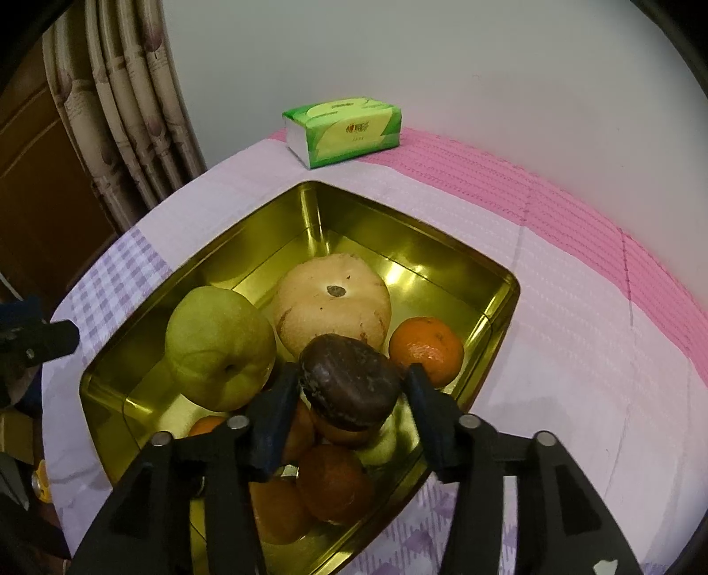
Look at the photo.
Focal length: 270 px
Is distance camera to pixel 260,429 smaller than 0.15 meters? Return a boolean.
true
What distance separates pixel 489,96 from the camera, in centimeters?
about 25.4 centimeters
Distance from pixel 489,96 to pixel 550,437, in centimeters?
about 39.0 centimeters
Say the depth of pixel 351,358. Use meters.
about 0.095 meters
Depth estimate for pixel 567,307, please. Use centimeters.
about 17.4 centimeters
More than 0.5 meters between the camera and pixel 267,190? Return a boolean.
false
